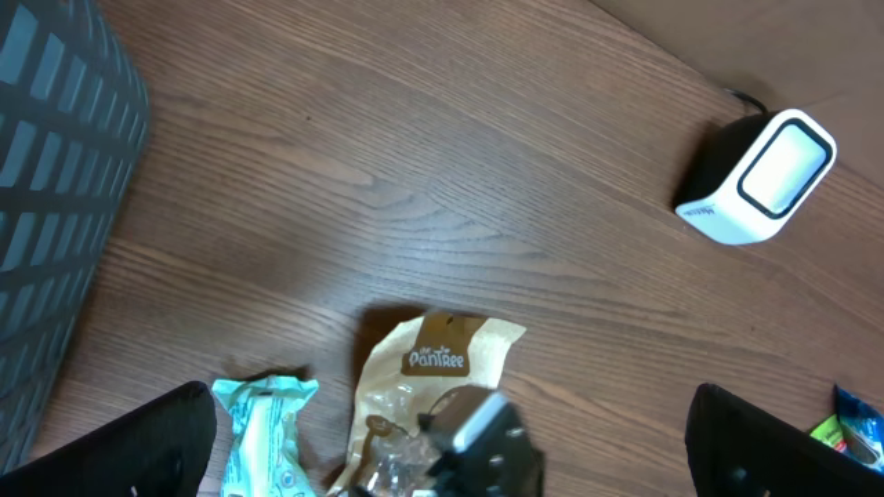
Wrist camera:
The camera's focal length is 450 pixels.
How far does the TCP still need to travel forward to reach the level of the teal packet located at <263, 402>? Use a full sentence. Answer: The gripper's remaining advance to be level with the teal packet located at <263, 402> is 18.3 centimetres.
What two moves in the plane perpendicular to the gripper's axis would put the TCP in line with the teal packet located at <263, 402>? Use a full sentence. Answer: The in-plane displacement from the gripper axis to the teal packet located at <263, 402> amounts to 13.9 centimetres left and 18.2 centimetres down.
